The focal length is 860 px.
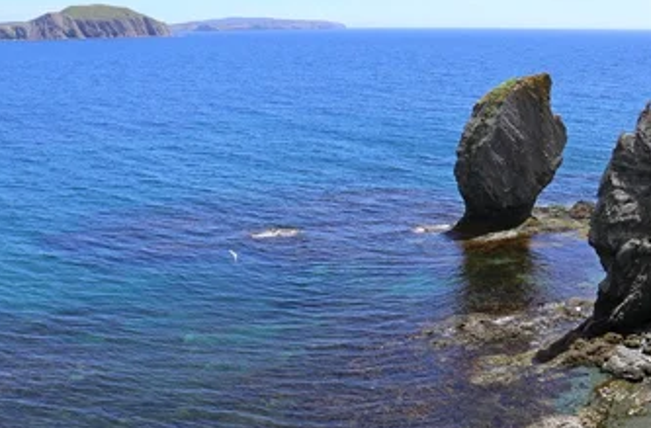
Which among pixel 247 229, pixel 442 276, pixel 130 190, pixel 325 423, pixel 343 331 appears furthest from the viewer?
pixel 130 190

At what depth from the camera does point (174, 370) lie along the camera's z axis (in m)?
40.1

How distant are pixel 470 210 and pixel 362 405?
98.9 ft

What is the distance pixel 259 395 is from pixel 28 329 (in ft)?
49.0

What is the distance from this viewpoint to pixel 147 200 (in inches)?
2950

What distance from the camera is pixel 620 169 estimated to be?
43649 millimetres

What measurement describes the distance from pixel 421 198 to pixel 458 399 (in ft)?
129

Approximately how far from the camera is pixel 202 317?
46.9m

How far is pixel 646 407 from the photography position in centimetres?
3453

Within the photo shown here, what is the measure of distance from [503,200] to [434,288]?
13556 mm

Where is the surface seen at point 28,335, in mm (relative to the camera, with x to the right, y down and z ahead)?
(-15134, 6211, 44563)

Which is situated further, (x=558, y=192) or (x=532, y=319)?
(x=558, y=192)

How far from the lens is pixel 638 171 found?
42951 mm

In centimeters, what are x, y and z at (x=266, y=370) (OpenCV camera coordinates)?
(-271, 727, 3992)

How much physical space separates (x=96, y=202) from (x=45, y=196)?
5465 millimetres

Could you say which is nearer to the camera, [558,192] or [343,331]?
[343,331]

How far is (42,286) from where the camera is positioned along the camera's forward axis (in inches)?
2055

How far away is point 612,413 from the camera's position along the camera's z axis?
34.3 m

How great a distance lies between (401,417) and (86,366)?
15388mm

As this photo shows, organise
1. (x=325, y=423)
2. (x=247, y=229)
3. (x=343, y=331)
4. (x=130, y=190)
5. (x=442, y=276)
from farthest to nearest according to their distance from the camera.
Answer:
(x=130, y=190), (x=247, y=229), (x=442, y=276), (x=343, y=331), (x=325, y=423)

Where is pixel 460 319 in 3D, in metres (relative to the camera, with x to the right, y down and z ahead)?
(7.20, 5.63, 45.50)

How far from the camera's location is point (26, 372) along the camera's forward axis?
40.1m

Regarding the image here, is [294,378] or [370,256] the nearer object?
[294,378]
